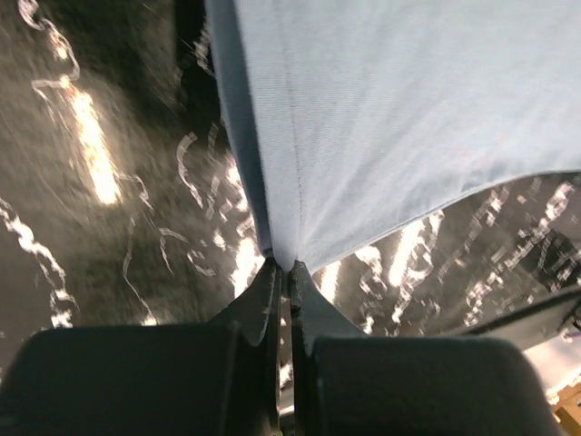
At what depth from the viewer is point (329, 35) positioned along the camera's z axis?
12.7 cm

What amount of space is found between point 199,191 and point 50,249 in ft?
0.253

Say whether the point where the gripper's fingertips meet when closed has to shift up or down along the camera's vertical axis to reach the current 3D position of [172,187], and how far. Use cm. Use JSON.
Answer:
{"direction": "up", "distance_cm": 3.6}

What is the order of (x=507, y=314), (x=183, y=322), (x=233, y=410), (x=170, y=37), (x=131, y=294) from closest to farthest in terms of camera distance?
(x=233, y=410), (x=170, y=37), (x=131, y=294), (x=183, y=322), (x=507, y=314)

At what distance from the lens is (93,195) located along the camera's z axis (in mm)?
164

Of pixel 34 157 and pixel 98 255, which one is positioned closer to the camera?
pixel 34 157

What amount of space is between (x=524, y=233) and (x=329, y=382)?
39.6cm

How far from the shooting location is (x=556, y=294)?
1.669 feet

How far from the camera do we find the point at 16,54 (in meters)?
0.124

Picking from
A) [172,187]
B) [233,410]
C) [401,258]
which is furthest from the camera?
[401,258]

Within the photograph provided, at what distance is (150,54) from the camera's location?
140mm

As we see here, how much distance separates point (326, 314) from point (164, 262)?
5.61 inches

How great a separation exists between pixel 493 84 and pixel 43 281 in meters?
0.250

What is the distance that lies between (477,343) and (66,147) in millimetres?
166

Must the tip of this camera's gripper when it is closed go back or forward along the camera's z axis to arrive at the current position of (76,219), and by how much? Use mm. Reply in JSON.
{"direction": "forward", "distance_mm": 19}

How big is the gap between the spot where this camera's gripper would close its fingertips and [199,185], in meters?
0.068

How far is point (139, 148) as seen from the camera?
160 millimetres

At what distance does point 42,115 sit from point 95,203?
4.5 cm

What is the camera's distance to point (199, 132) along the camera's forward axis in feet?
0.545

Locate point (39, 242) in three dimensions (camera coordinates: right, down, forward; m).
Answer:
(-0.121, 0.010, 0.168)

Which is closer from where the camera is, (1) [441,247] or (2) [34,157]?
(2) [34,157]

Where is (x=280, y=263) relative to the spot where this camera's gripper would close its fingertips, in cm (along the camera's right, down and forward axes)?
(-0.3, -0.3, -1.3)

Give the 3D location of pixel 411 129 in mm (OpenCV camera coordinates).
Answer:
(58, -44, 169)

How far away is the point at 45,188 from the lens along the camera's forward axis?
0.154 meters

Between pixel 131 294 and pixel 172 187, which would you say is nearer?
pixel 172 187

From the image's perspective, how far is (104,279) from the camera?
19.5 cm

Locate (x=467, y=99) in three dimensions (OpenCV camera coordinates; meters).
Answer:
(0.087, -0.060, 0.174)
